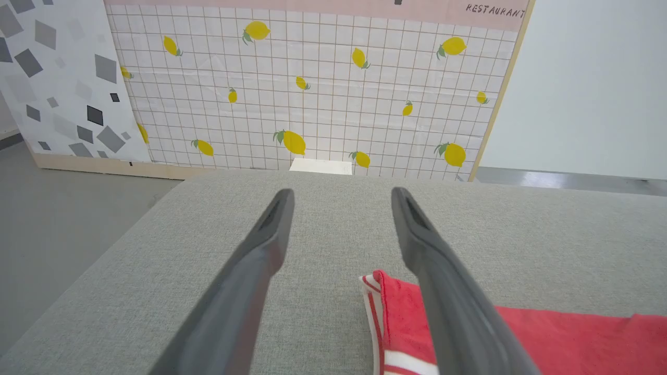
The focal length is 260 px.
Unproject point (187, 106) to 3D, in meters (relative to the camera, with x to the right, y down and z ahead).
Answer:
(-0.517, -0.257, 0.890)

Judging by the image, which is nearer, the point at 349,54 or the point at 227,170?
the point at 227,170

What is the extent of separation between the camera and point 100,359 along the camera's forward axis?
0.582ft

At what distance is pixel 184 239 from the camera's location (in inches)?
11.49

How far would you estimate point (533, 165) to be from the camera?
114.1 centimetres

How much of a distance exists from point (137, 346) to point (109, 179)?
3.920 feet

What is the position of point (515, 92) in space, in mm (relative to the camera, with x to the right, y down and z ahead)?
(726, -344, 989)

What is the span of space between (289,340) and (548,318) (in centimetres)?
22.1

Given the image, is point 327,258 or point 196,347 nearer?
point 196,347

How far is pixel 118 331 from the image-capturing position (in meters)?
0.196

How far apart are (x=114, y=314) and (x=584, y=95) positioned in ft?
4.935

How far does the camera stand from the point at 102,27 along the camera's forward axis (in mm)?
755

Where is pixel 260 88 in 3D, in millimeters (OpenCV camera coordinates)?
(-242, -303, 845)

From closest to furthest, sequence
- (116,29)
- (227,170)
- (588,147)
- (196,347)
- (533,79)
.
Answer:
(196,347) → (227,170) → (116,29) → (533,79) → (588,147)

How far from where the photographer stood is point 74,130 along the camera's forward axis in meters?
0.971

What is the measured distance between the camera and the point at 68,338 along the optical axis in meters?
0.190

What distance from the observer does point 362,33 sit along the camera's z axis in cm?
75.2

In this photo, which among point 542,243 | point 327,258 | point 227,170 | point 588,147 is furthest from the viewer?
point 588,147

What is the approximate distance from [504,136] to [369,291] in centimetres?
114.4

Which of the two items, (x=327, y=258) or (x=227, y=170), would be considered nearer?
(x=327, y=258)

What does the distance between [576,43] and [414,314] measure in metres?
1.252

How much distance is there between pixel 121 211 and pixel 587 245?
4.075 feet

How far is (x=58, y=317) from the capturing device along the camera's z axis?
0.676 ft
